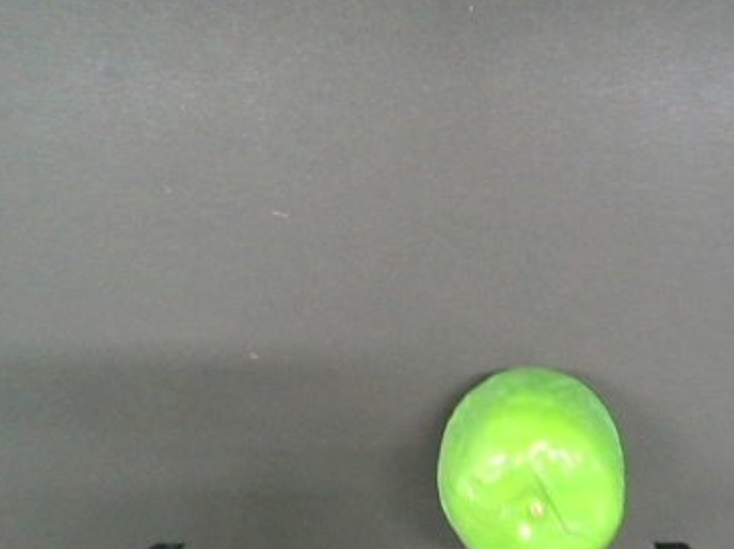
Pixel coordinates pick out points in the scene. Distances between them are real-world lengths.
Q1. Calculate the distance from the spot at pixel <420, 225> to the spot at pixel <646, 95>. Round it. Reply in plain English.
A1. Straight line: 11 cm.

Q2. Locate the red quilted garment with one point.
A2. I don't see any red quilted garment in this image.

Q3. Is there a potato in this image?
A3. no

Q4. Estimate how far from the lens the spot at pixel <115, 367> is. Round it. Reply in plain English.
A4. 35 cm.

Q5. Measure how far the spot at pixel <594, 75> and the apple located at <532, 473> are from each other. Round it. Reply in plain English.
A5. 16 cm or so.

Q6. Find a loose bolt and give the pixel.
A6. I'd need a view that shows the loose bolt, and this one doesn't.

